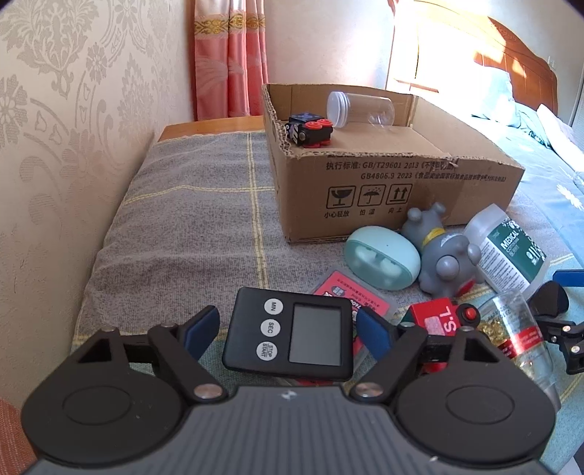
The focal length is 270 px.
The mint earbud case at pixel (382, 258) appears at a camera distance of 18.5 cm.
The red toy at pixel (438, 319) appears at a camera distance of 14.1 cm.
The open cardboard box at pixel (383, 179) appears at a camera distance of 18.5 cm.
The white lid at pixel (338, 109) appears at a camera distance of 34.2 cm.
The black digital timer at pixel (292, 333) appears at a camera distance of 14.1 cm.
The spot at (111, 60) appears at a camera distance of 21.0 cm.
